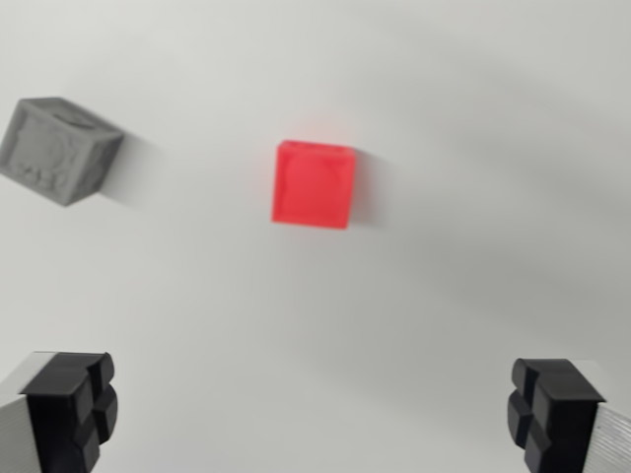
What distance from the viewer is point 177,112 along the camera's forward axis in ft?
1.247

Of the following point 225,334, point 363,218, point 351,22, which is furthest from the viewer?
point 225,334

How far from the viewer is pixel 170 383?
1.452 feet

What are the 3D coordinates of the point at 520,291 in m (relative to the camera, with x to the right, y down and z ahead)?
(0.164, 0.044, 0.419)

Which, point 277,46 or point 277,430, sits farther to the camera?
point 277,430

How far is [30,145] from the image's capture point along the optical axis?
33.8 centimetres

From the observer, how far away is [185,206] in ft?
1.312

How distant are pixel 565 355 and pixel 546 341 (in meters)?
0.022

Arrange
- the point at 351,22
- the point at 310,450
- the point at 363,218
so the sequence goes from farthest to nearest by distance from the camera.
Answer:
the point at 310,450 > the point at 363,218 > the point at 351,22

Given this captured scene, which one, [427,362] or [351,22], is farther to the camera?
[427,362]

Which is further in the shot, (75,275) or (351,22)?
(75,275)

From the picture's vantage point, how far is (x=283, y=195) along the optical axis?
1.133 ft

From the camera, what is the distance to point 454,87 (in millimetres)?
375

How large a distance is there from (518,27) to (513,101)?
52mm

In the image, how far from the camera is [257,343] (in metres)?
0.432

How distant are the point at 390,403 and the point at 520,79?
28.9 centimetres

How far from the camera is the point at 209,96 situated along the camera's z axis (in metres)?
0.377

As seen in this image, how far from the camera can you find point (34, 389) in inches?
3.78

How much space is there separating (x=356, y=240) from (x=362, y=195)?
3.8cm

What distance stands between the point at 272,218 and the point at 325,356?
151mm

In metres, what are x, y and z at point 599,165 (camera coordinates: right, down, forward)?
(0.215, -0.057, 0.391)

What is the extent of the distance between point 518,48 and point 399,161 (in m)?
0.116

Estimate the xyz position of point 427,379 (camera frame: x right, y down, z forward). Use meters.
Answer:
(0.092, 0.125, 0.441)
